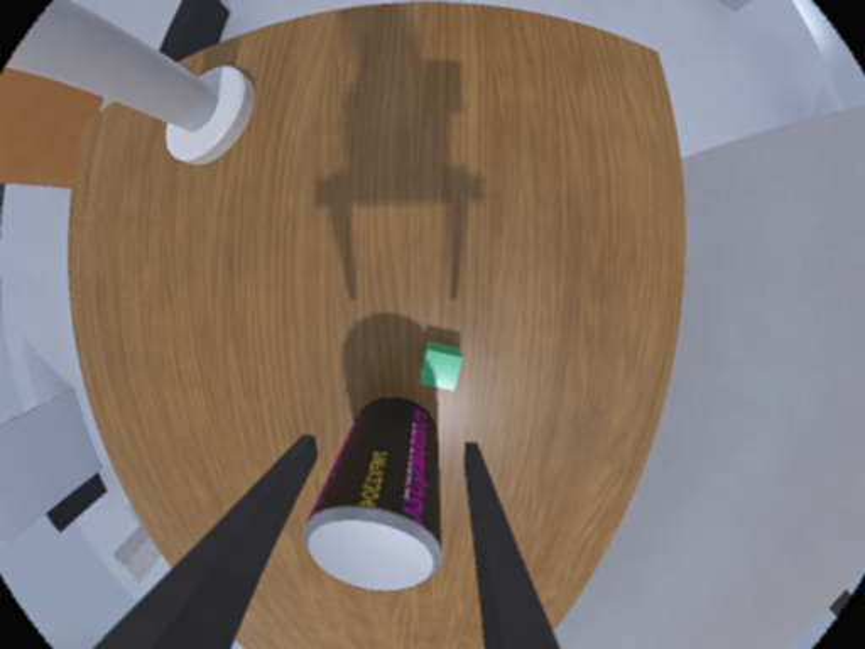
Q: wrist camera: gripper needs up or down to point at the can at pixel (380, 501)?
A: down
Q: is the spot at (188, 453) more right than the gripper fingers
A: no
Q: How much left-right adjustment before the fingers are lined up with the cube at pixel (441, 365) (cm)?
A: 2.3 cm right
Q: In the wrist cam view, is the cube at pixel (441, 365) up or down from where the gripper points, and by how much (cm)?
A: 0.9 cm up
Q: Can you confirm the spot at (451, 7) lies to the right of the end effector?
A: yes
